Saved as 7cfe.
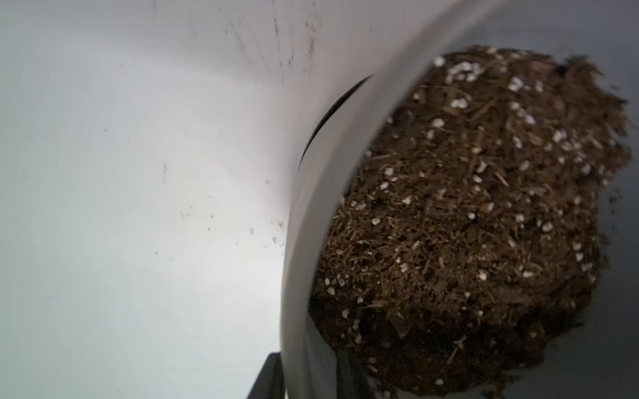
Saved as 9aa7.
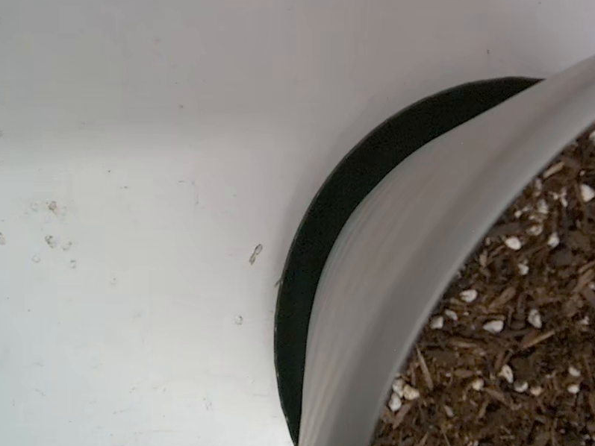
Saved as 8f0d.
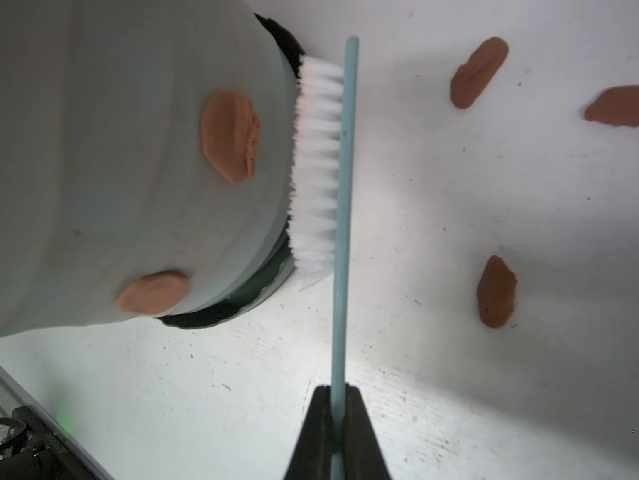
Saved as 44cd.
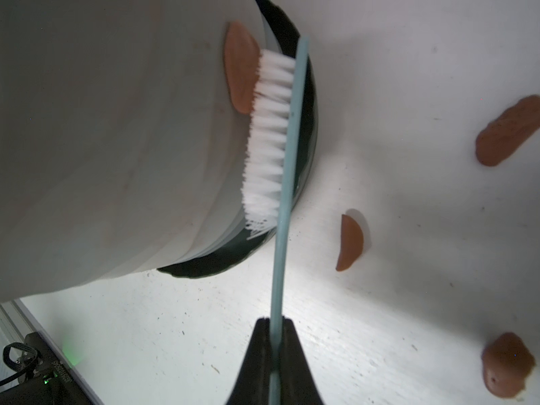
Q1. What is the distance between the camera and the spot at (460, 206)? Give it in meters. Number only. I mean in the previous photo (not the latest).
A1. 0.147

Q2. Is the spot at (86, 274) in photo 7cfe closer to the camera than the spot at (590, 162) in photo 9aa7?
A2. no

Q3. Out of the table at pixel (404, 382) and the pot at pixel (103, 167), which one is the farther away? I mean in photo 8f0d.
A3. table

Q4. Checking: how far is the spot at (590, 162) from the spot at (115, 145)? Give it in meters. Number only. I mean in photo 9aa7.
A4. 0.201

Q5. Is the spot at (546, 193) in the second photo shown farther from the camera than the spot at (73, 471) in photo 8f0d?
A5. no

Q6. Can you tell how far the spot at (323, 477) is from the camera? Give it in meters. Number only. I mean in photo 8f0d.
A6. 0.061

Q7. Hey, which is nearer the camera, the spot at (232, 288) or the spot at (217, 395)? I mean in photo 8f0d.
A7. spot at (232, 288)

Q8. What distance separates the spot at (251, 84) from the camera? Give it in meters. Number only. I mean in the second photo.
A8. 0.240

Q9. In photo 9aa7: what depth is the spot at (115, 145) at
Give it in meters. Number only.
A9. 0.244

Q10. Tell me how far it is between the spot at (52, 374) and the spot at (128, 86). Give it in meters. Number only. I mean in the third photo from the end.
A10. 0.132

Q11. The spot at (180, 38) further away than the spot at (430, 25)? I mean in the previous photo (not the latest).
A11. no

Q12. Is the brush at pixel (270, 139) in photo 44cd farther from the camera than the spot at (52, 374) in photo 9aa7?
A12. no

